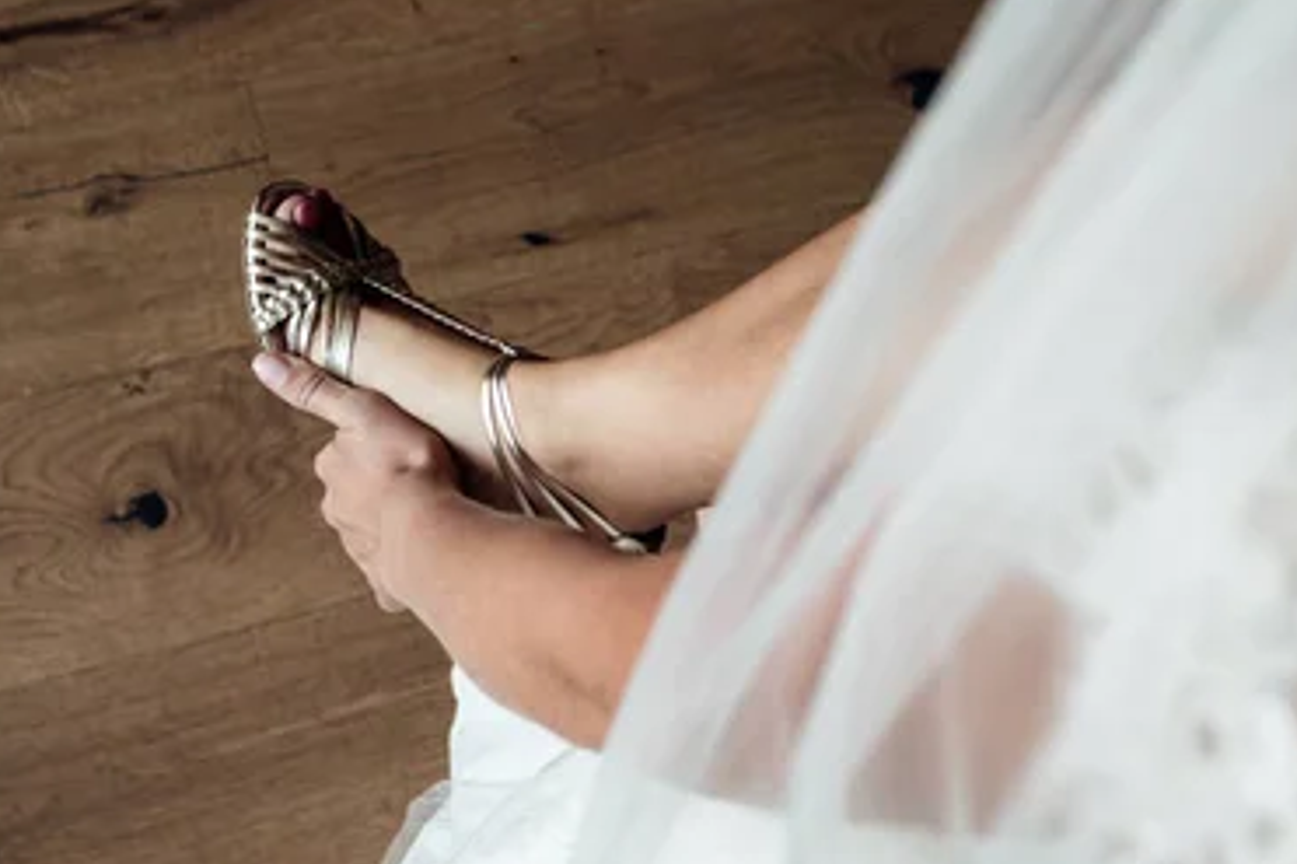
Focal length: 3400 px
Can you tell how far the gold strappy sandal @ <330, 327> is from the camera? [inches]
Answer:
About 56.2 inches from the camera.
